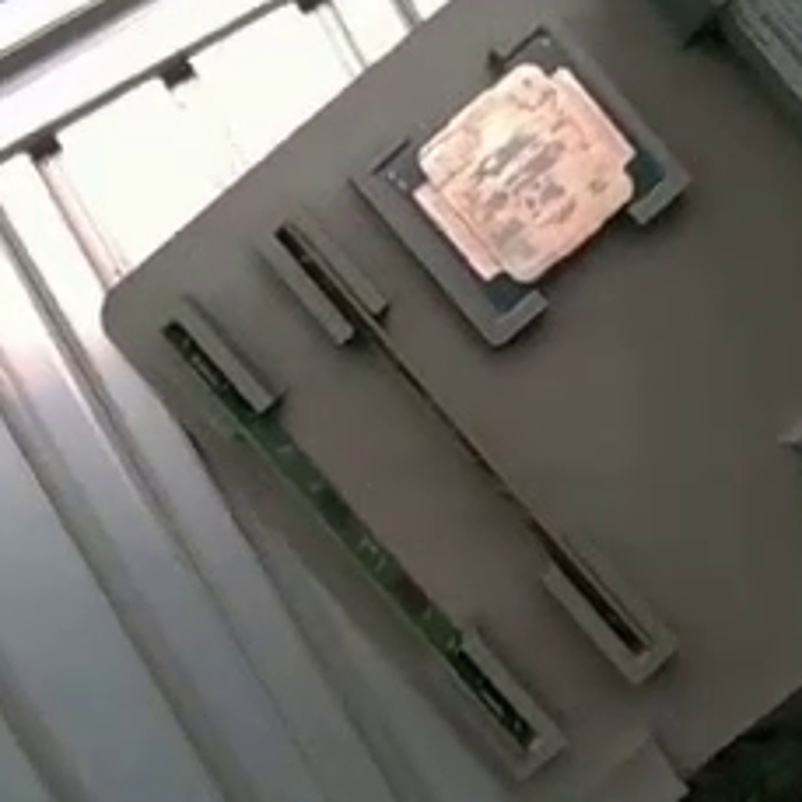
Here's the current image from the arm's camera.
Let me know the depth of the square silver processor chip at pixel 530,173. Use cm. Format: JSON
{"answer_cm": 33.9}
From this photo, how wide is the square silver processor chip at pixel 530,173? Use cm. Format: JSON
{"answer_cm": 5.0}
